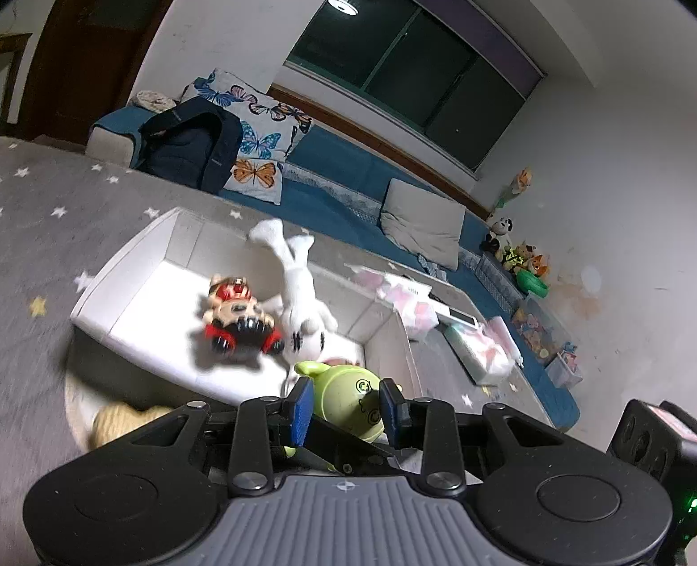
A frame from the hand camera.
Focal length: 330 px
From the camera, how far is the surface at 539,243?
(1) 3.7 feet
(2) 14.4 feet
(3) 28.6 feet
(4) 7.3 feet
4
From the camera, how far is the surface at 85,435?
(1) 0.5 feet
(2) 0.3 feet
1
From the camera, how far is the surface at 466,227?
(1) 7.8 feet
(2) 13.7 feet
1
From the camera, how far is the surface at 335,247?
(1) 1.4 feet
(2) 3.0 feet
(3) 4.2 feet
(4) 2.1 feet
4
